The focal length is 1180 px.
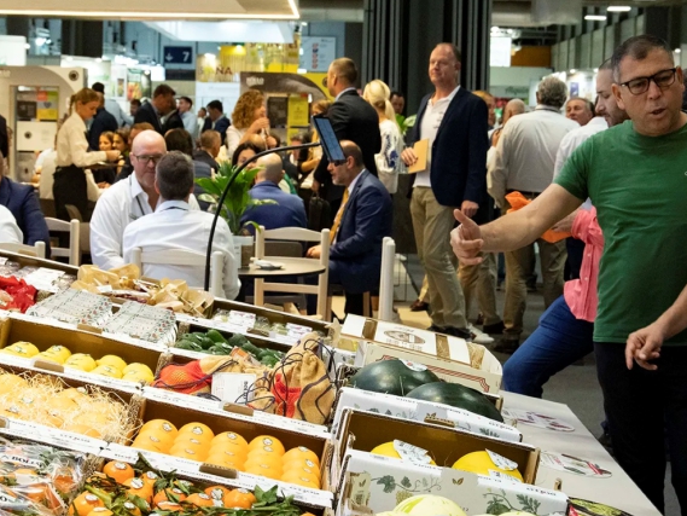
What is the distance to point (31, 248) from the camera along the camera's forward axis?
5.38 metres

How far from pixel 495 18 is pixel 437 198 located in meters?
18.3

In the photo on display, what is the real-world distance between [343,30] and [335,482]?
31149 millimetres

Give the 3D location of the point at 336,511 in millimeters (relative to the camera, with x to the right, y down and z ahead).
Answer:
(-14, 503, 2333)

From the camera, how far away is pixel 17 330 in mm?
3661

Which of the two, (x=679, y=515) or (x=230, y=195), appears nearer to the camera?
(x=679, y=515)

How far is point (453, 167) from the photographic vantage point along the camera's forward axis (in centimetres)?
775

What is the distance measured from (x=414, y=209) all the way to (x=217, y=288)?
3.49 metres

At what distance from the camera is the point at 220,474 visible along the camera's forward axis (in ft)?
7.96

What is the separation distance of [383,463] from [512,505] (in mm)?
269

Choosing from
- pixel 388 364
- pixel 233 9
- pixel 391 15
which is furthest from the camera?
pixel 391 15

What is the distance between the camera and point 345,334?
385 centimetres

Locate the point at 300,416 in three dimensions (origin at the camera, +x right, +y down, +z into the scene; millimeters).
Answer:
(-114, 416, 3090)

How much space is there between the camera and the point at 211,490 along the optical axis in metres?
2.39

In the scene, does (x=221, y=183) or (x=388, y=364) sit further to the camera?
(x=221, y=183)

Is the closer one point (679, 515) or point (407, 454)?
point (407, 454)

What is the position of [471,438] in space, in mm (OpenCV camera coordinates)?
(296, 417, 2741)

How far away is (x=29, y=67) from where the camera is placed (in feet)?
45.9

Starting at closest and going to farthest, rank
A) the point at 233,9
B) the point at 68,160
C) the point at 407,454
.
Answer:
the point at 407,454, the point at 233,9, the point at 68,160

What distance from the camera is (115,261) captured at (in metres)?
5.95

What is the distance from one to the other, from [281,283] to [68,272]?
218 centimetres

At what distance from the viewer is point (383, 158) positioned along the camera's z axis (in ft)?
30.5

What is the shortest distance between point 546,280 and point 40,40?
2371cm
